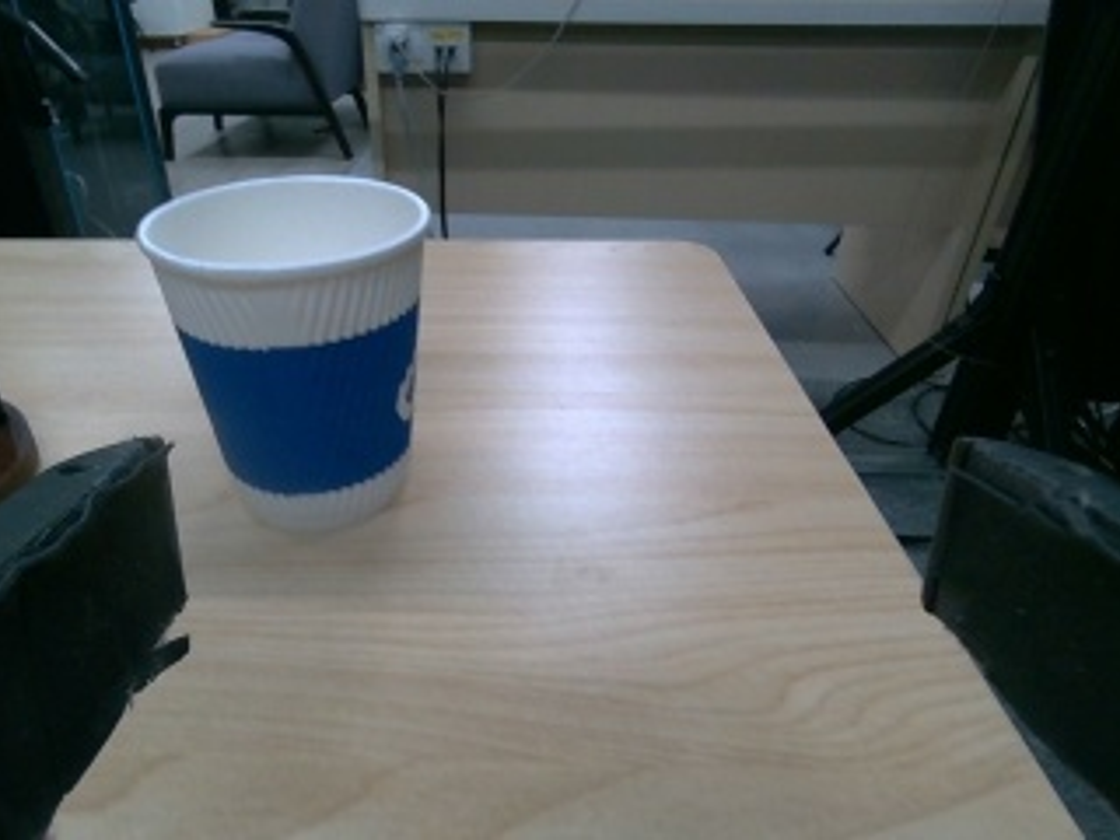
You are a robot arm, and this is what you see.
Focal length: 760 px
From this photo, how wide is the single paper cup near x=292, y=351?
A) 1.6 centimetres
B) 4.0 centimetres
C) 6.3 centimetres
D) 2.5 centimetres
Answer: C) 6.3 centimetres
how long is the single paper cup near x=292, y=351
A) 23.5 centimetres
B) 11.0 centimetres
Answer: B) 11.0 centimetres
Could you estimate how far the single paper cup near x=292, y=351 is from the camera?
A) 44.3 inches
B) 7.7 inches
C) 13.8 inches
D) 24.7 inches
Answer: B) 7.7 inches
